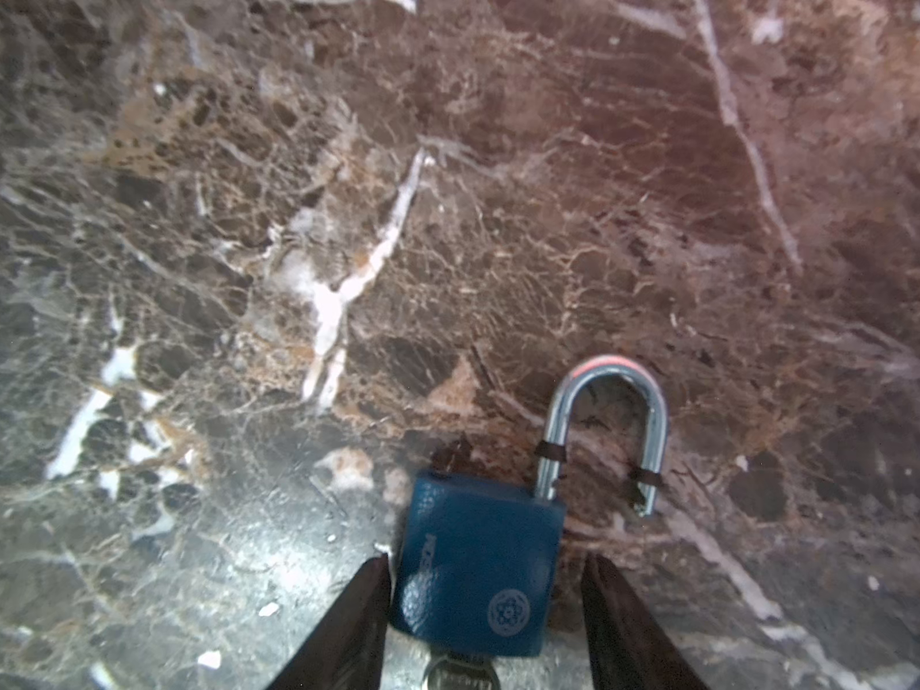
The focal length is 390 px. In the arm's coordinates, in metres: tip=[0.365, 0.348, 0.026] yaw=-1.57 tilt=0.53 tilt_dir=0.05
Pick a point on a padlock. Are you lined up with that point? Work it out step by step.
Padlock: pixel (482, 535)
Where the gripper would land: (478, 579)
Gap right in the image ≈ 0.001 m
Gap up in the image ≈ 0.011 m
Image right, in the arm's axes = (cos(yaw), sin(yaw)) = (cos(-1.57), sin(-1.57)) = (0.001, -1.000)
Image up, in the arm's axes = (-sin(yaw), cos(yaw)) = (1.000, 0.001)
Move = gap right * image right + gap up * image up = 0.001 * (0.001, -1.000) + 0.011 * (1.000, 0.001) = (0.011, -0.001) m
New position = tip + move = (0.365, 0.348) + (0.011, -0.001) = (0.376, 0.347) m
Distance to move = sqrt(0.011^2 + (-0.001)^2) = 0.011 m
Lined up (within 0.02 m)? 0.011 < 0.02, so yes
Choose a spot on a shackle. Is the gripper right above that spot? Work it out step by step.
Shackle: pixel (609, 365)
Where the gripper would land: (478, 579)
Gap right in the image ≈ 0.035 m
Gap up in the image ≈ 0.048 m
Image right, in the arm's axes = (cos(yaw), sin(yaw)) = (cos(-1.57), sin(-1.57)) = (0.001, -1.000)
Image up, in the arm's axes = (-sin(yaw), cos(yaw)) = (1.000, 0.001)
Move = gap right * image right + gap up * image up = 0.035 * (0.001, -1.000) + 0.048 * (1.000, 0.001) = (0.048, -0.035) m
New position = tip + move = (0.365, 0.348) + (0.048, -0.035) = (0.413, 0.313) m
Distance to move = sqrt(0.048^2 + (-0.035)^2) = 0.059 m
Lined up (within 0.02 m)? 0.059 >= 0.02, so no
